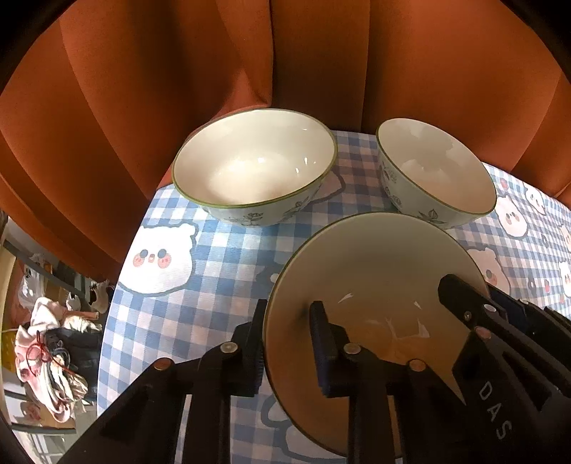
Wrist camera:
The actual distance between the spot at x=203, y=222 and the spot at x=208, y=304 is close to 3 inches.
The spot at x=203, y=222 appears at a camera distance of 8 inches.
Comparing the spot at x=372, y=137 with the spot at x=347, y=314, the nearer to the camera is the spot at x=347, y=314.
